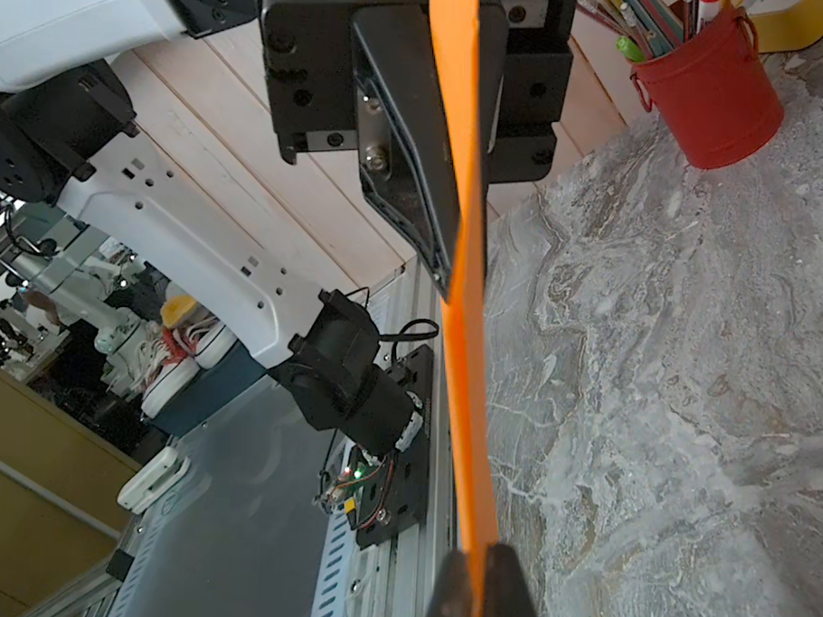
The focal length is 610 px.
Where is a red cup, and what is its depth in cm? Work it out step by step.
Pixel: (708, 89)
Edges: (685, 44), (752, 152)
Size in pixels = √((752 - 685)² + (152 - 44)²) = 127 px
Actual size ≈ 11.1 cm
Distance = focal length · actual size / size in pixels = 610 · 11.1 / 127 = 53.3 cm
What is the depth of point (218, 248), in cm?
44.7
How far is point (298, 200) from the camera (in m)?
0.824
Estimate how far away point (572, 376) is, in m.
0.493
